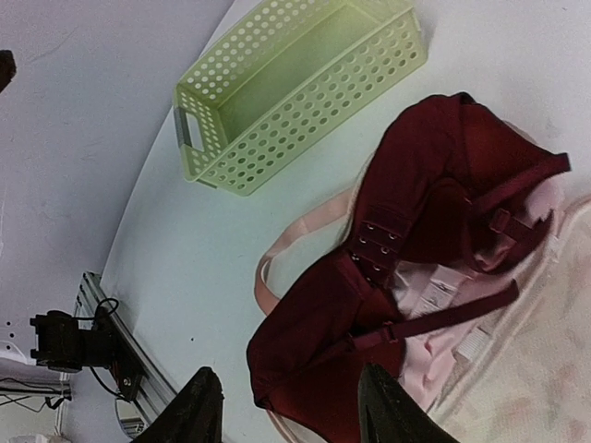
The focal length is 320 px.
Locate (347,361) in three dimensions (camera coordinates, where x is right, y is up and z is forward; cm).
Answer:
(4.4, -10.4, 22.0)

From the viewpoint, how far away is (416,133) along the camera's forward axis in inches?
8.69

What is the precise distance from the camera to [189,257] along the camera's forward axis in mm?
415

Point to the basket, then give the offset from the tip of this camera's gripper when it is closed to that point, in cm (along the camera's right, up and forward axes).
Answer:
(268, 146), offset (-2.2, 12.9, 22.4)

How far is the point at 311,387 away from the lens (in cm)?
22.2

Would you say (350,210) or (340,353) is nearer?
(340,353)

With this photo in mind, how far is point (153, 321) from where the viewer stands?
0.43 meters

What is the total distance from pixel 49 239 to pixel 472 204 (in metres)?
0.65

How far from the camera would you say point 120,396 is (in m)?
0.41

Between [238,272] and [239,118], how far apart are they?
0.22 m

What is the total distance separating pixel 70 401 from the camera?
55.0 cm

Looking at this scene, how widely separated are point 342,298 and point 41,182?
54.1cm

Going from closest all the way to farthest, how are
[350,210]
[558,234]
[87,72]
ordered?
1. [558,234]
2. [350,210]
3. [87,72]

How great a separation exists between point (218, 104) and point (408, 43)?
308 millimetres

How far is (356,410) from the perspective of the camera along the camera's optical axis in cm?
19.5

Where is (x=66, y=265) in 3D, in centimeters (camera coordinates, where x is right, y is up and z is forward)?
(-44.2, -8.5, 51.8)

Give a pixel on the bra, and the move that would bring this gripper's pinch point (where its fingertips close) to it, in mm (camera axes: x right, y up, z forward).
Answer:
(406,249), offset (81, 32, 116)

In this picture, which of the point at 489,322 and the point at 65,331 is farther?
the point at 65,331

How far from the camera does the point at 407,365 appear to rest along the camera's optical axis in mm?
191
